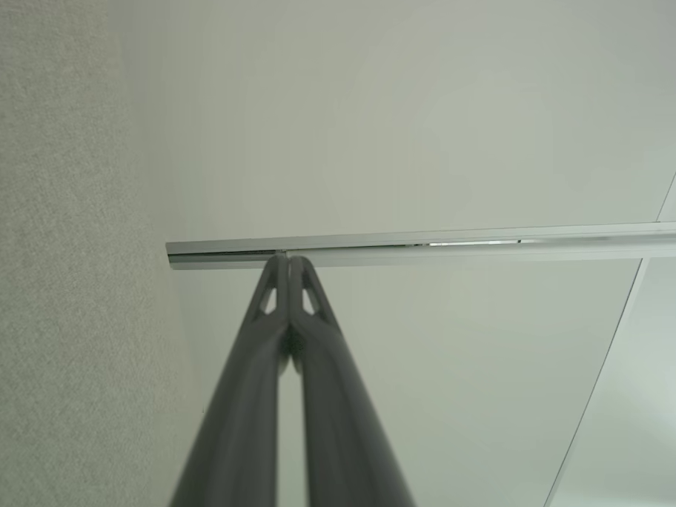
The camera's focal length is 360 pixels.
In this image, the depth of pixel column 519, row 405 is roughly 35 inches.
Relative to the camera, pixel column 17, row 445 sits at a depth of 7 inches.
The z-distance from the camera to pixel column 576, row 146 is 26 inches.
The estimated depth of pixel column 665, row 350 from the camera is 34 inches.
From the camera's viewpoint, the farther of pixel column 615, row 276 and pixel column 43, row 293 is pixel column 615, row 276.
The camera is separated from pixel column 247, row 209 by 28 inches.
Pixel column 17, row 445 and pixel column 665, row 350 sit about 44 inches from each other.
